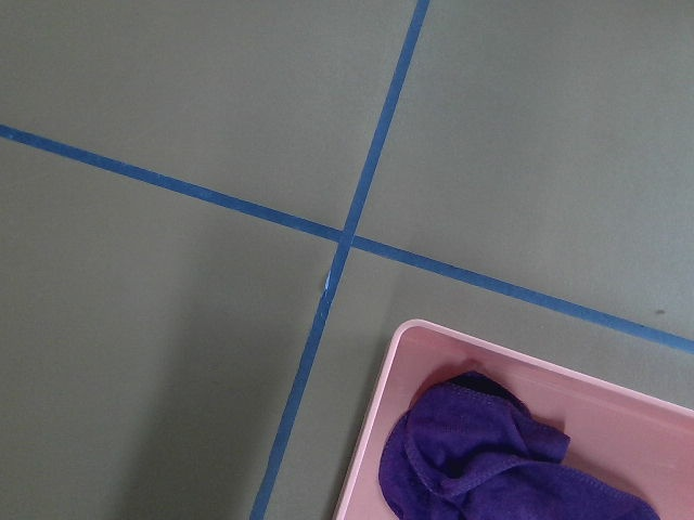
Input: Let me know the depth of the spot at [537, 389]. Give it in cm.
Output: The camera is 39.0 cm from the spot at [537, 389].
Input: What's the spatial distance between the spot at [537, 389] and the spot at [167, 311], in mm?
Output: It comes to 295 mm.
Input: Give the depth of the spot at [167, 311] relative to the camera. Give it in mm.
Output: Depth: 394 mm.
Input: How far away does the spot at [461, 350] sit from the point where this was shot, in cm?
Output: Estimated at 39.1 cm.
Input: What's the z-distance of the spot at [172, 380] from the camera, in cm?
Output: 38.7 cm from the camera.
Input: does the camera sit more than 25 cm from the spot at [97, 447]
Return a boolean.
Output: True
